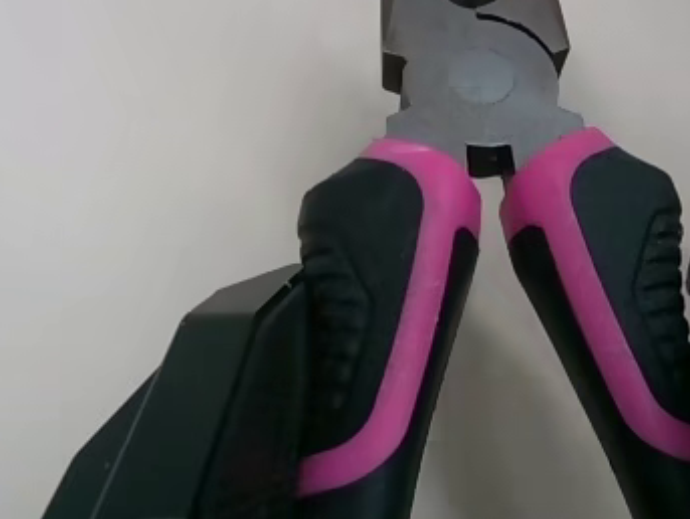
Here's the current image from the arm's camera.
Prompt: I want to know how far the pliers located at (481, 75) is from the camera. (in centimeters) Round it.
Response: Approximately 11 cm.

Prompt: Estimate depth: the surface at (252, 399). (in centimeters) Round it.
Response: About 7 cm.

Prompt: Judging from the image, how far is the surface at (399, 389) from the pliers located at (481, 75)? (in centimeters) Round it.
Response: That's roughly 5 cm.

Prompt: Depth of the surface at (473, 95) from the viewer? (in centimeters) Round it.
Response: 10 cm from the camera.

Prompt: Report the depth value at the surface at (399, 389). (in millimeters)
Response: That's 79 mm.

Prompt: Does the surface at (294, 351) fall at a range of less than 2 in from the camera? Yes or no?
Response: no

